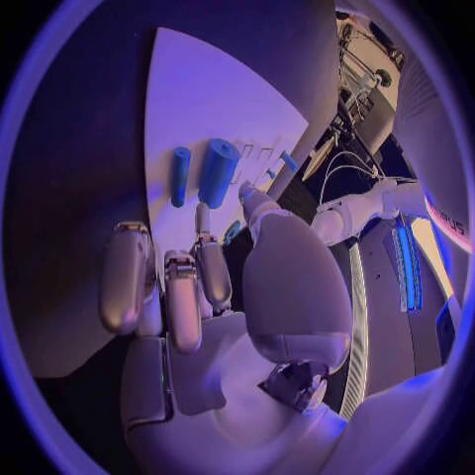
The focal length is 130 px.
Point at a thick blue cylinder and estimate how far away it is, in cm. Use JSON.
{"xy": [218, 171], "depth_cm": 12.5}
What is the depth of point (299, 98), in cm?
17.5
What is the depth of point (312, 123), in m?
0.314
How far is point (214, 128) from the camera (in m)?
0.114
